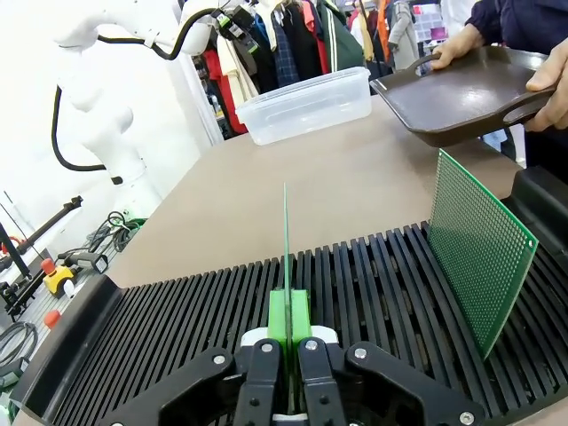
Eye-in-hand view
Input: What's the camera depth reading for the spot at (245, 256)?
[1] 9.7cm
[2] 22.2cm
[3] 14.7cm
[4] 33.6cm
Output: [4] 33.6cm
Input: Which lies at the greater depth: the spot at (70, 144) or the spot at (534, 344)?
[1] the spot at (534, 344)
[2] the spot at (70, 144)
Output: [2] the spot at (70, 144)
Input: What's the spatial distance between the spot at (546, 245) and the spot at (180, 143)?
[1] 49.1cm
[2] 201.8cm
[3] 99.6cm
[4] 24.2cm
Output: [2] 201.8cm
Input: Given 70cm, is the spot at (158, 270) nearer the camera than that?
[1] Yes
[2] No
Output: [1] Yes
